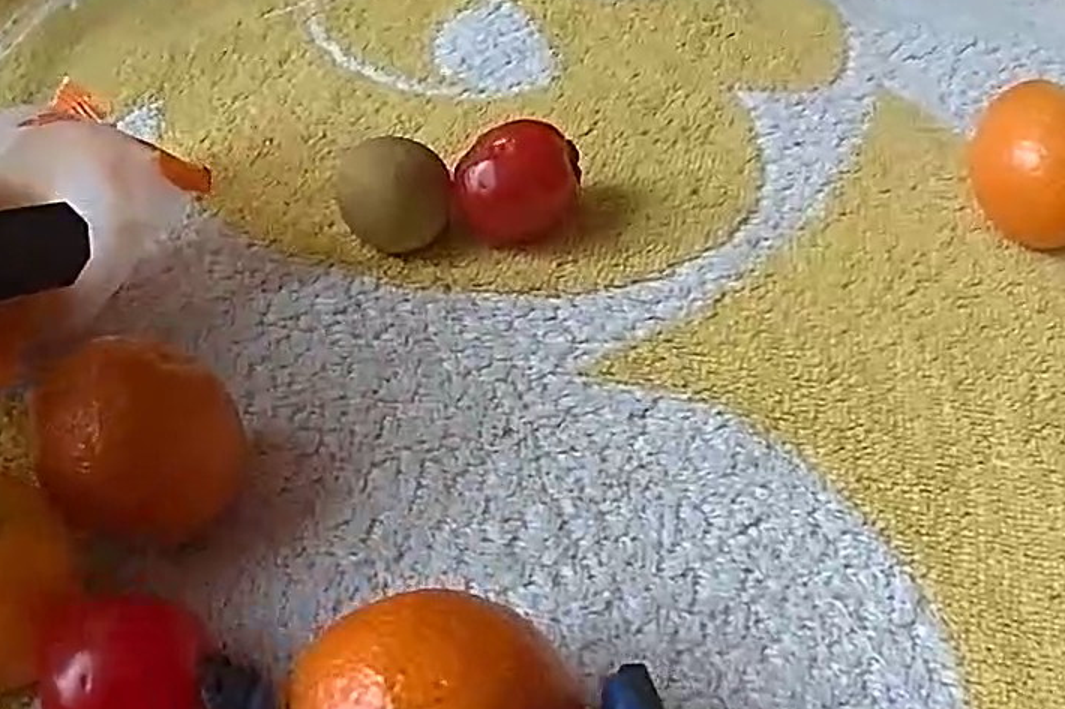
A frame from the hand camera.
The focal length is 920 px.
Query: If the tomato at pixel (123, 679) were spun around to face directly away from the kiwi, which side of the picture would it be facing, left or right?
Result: Left
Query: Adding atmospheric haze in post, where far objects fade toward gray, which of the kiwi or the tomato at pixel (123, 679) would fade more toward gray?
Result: The kiwi
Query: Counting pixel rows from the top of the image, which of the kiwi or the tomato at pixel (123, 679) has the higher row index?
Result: The tomato
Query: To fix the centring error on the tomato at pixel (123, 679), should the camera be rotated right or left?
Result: Left
